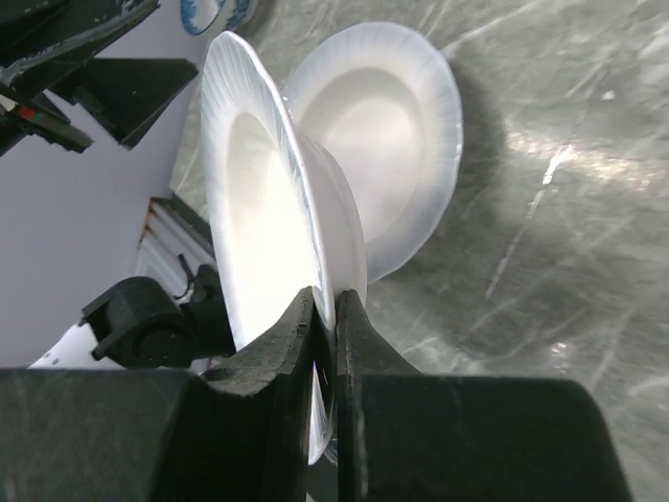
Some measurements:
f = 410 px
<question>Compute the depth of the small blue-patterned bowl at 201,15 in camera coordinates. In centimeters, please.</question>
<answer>around 50.3 centimeters</answer>
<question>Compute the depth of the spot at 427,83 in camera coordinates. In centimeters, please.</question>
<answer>around 28.6 centimeters</answer>
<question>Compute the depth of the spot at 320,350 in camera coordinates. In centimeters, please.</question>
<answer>around 11.4 centimeters</answer>
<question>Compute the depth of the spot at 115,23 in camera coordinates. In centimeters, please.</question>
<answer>around 20.0 centimeters</answer>
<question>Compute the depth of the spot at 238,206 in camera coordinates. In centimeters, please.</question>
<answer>around 23.9 centimeters</answer>
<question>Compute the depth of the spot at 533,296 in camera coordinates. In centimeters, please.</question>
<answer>around 26.8 centimeters</answer>
